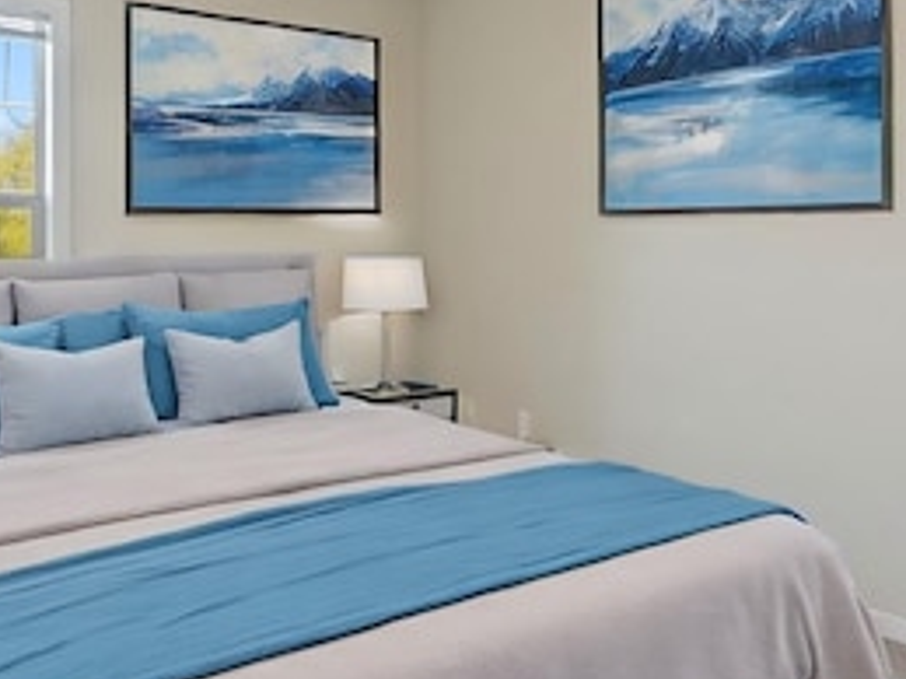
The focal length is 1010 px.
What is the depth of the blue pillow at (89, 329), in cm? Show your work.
Endpoints: (58, 334), (126, 325)
Real span ≈ 24.3 cm
Span in pixels = √((126 - 58)² + (334 - 325)²) = 69 px
Distance = focal length × real span / span in pixels = 1010 × 24.3 / 69 = 355.7 cm
